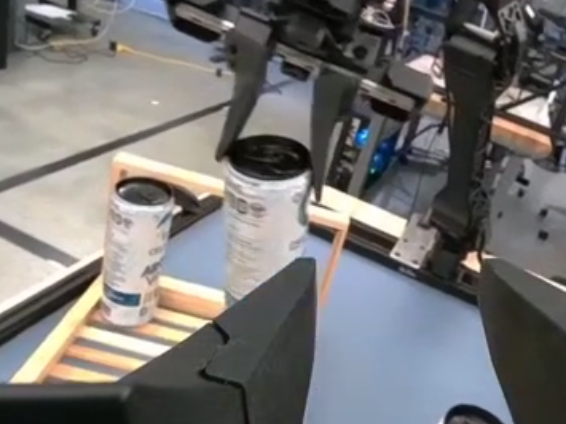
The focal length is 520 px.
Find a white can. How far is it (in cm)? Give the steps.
Pixel: (267, 163)
Edges: (225, 219), (308, 219)
Size in the image = 308 - 225 = 83 px
Real size ≈ 5.5 cm
Depth = focal length * real size / size in the image = 520 * 5.5 / 83 = 34.5 cm
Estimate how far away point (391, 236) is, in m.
0.889
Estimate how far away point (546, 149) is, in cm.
177.8
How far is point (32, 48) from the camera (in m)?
3.177
